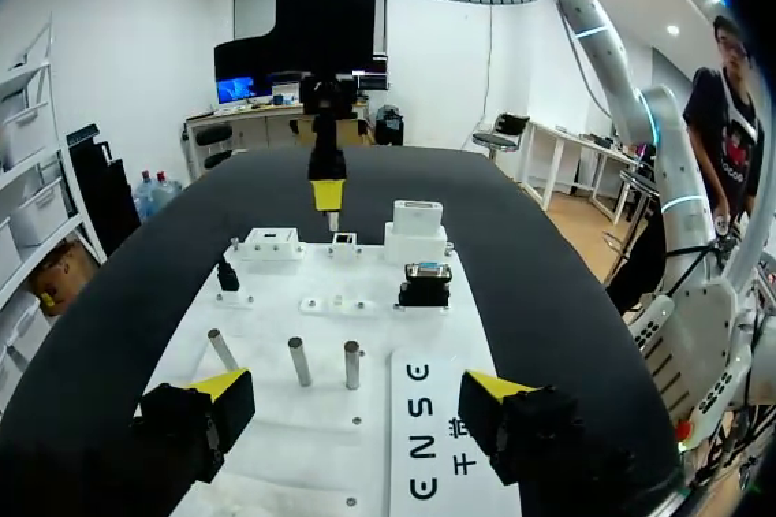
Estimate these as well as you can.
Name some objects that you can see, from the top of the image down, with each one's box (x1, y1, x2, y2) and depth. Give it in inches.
1. stool: [473, 114, 530, 163]; 68.1 in
2. white desk: [516, 120, 637, 224]; 68.7 in
3. stool: [195, 124, 232, 170]; 72.6 in
4. plastic water bottle: [133, 170, 156, 223]; 60.1 in
5. plastic water bottle: [152, 171, 182, 212]; 61.1 in
6. metal peg: [208, 328, 240, 371]; 5.8 in
7. metal peg: [288, 338, 313, 387]; 5.7 in
8. metal peg: [344, 341, 361, 390]; 5.7 in

